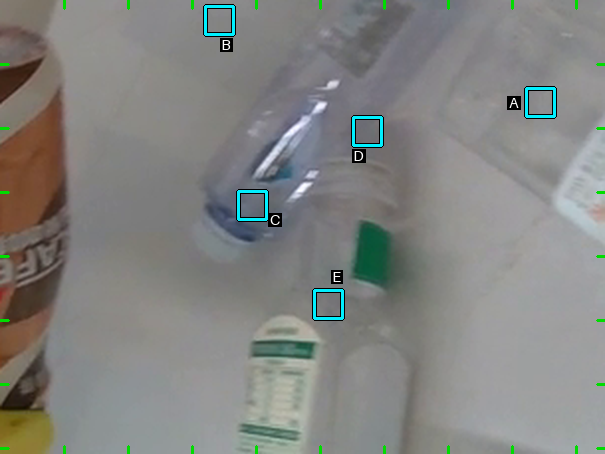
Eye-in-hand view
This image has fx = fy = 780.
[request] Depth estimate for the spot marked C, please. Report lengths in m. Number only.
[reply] 0.401
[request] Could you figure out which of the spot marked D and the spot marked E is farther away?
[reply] spot marked D
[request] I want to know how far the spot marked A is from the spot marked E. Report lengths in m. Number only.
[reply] 0.129
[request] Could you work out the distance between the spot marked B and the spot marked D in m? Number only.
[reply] 0.187
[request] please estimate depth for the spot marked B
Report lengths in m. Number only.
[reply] 0.543
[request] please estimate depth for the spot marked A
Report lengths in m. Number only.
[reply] 0.342
